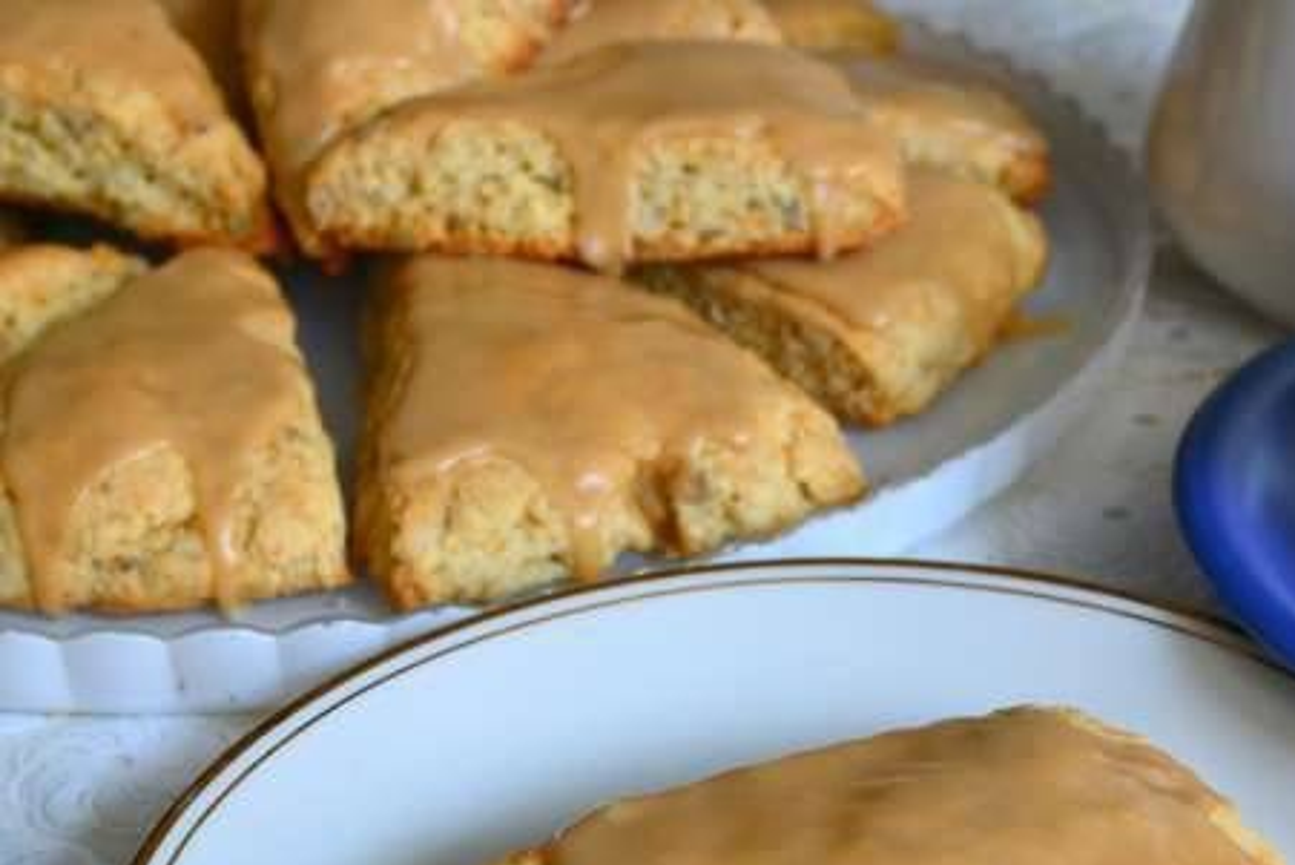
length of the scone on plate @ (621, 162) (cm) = 9.8
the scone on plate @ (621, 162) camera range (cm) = 56.0
